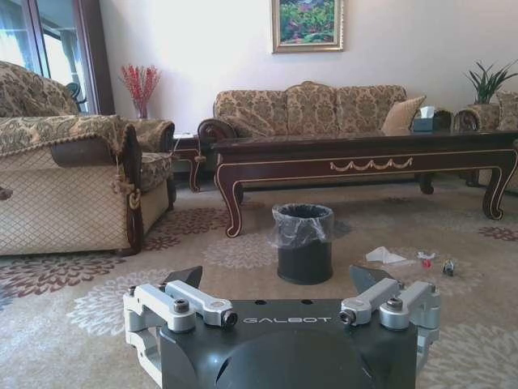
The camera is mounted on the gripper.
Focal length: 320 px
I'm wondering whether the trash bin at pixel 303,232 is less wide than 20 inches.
Yes.
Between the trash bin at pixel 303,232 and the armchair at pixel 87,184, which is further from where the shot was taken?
armchair
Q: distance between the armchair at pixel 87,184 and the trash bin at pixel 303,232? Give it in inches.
39.5
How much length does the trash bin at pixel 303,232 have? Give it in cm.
33.0
